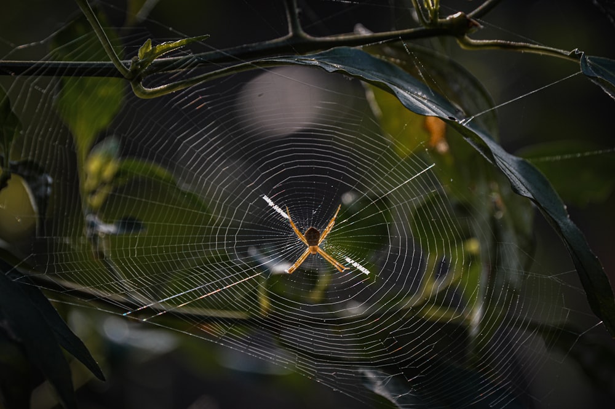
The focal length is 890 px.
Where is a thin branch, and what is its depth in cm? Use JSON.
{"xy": [516, 47], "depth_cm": 41.8}
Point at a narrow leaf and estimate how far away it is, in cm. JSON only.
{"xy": [59, 326], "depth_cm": 39.3}
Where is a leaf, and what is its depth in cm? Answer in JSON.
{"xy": [86, 91], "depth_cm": 54.1}
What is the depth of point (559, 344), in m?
0.523
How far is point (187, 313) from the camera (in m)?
0.499
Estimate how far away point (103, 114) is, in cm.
55.4
